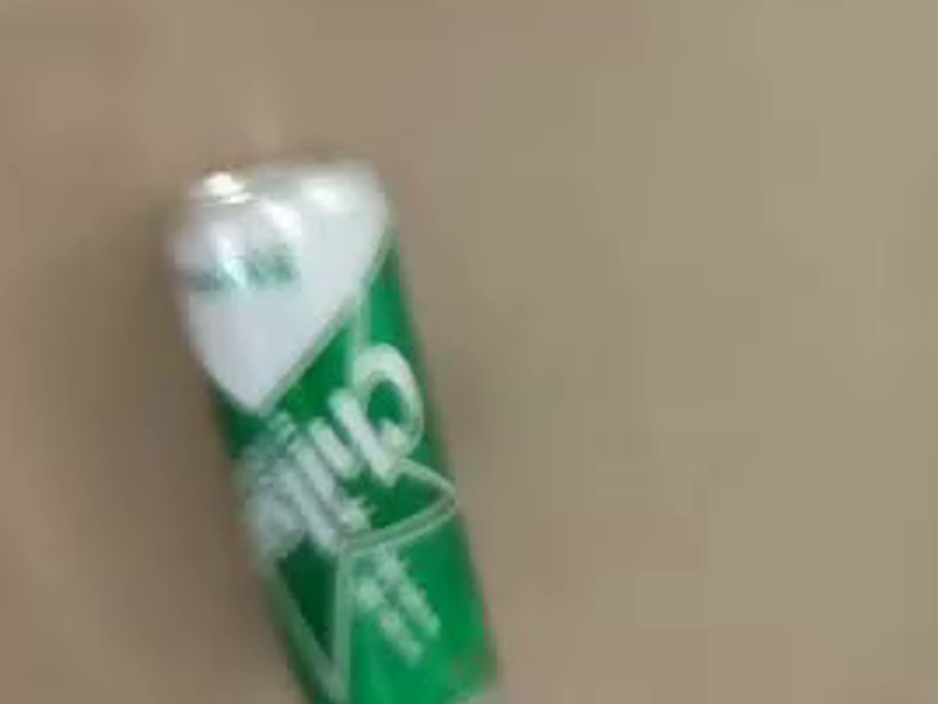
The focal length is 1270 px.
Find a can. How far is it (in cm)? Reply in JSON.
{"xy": [281, 246], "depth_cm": 26.7}
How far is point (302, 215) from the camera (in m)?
0.270
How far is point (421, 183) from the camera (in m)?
0.326
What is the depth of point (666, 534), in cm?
38.8
